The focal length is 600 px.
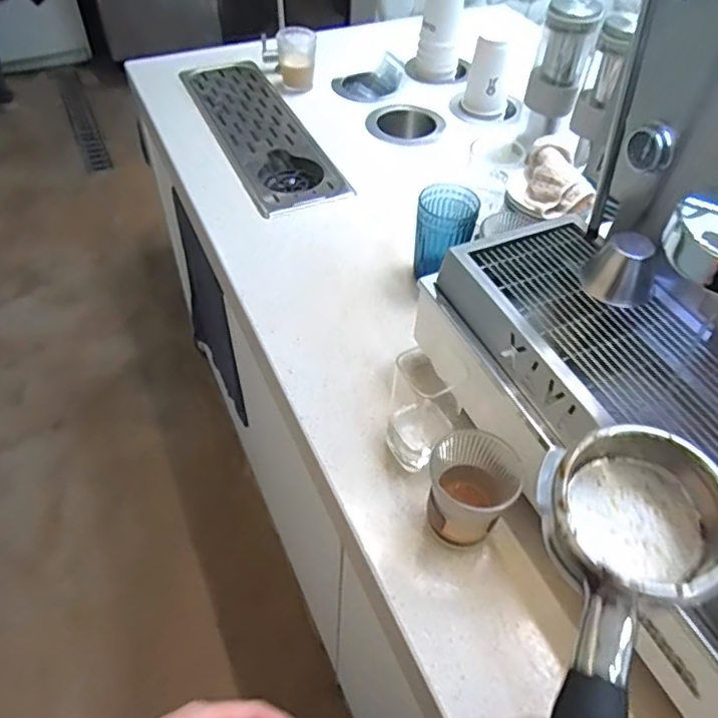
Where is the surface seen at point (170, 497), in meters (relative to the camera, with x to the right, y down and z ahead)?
(-0.466, 0.344, 1.477)

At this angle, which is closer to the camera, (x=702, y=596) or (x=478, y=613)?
(x=702, y=596)

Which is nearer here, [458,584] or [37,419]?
[458,584]

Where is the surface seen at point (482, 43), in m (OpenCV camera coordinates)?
(0.217, -0.553, 1.045)

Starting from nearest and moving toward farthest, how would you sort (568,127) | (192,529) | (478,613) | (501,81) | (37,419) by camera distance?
(478,613)
(568,127)
(501,81)
(192,529)
(37,419)

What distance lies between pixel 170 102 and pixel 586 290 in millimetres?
878

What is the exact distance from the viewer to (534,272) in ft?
2.006

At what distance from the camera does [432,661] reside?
52.4 centimetres

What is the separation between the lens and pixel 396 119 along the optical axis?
1100 millimetres

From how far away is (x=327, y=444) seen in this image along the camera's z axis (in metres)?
0.665

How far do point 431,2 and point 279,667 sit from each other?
135.5 cm

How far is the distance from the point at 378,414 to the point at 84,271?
5.497 ft

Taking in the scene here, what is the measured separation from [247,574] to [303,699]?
0.285 metres

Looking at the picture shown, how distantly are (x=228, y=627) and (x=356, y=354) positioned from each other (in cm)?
85.8

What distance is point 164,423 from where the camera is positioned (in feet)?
5.408

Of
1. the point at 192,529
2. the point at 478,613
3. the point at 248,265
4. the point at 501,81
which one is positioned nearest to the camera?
the point at 478,613

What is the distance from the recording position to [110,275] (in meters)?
1.982

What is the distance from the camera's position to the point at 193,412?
1.663 metres

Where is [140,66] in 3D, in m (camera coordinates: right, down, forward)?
(-0.437, -0.586, 1.195)

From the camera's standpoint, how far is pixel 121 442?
5.235 feet

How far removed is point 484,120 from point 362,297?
21.65 inches

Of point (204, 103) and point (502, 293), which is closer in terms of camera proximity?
point (502, 293)

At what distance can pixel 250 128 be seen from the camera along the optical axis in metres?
1.051
